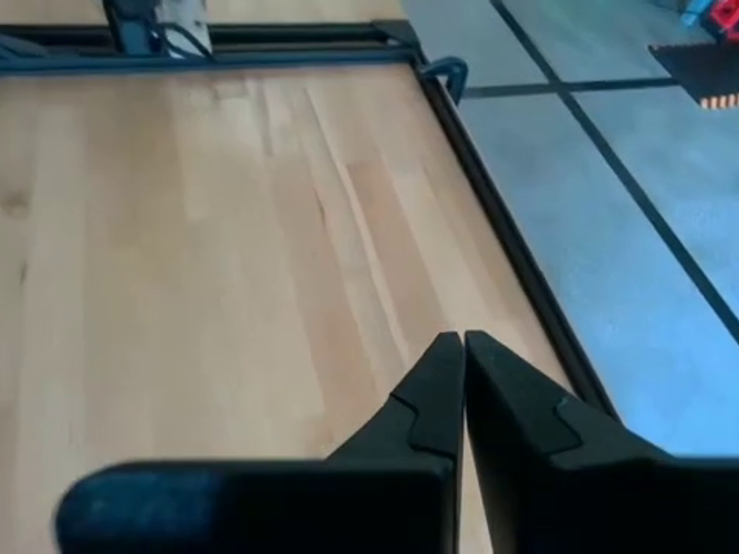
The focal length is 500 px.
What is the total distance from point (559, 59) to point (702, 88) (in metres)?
0.763

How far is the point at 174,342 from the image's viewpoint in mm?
469

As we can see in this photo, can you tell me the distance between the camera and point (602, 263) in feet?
5.549

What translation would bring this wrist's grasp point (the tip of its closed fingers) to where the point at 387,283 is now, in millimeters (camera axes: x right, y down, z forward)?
(1, -11, 422)

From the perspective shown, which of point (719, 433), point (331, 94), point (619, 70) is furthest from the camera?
point (619, 70)

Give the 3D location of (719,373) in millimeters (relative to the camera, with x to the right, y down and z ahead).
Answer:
(1118, 308, 1507)

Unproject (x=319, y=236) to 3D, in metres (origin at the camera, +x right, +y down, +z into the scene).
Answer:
(-0.054, -0.045, 0.553)

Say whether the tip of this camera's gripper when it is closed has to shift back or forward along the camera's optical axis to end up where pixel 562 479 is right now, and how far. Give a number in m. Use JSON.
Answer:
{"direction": "back", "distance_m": 0.056}

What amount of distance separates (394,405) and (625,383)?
5.268 feet

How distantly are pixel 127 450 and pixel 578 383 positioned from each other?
0.408 metres

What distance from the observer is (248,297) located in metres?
0.503

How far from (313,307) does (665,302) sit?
5.105 ft

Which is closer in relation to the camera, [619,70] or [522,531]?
[522,531]

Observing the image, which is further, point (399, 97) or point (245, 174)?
point (399, 97)

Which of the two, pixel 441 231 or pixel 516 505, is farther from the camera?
pixel 441 231

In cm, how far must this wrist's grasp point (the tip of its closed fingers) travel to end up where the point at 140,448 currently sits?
38.9

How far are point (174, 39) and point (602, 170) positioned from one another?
1.781 m

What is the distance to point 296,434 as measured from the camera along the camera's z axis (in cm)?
43.5

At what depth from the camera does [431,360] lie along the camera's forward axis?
0.288 ft

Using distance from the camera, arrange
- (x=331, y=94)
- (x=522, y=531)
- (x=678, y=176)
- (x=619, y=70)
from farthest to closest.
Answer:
(x=619, y=70), (x=678, y=176), (x=331, y=94), (x=522, y=531)

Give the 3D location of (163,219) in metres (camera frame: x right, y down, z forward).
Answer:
(-0.216, -0.061, 0.543)

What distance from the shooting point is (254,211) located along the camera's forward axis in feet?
1.842

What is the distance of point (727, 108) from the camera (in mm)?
2336

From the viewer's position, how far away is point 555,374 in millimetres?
492

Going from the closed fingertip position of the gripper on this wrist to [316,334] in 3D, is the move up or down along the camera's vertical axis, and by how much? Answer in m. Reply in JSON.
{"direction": "down", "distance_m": 0.038}

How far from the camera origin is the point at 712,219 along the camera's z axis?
188.6 centimetres

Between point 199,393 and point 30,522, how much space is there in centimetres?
14.2
